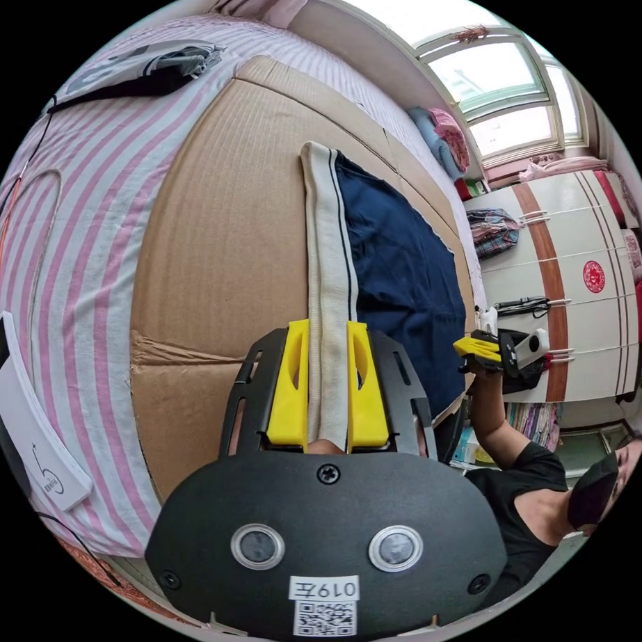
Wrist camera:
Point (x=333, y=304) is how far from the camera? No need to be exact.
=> about 42 cm
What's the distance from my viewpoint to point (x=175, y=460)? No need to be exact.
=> about 22 cm
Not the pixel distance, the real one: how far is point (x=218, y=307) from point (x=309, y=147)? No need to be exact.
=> about 49 cm
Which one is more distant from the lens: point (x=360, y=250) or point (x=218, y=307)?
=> point (x=360, y=250)
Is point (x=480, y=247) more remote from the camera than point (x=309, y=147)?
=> yep
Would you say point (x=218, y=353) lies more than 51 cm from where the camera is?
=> nope
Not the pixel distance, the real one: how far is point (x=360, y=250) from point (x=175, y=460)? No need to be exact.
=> about 63 cm
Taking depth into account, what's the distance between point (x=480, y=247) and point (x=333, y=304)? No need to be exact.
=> about 461 cm
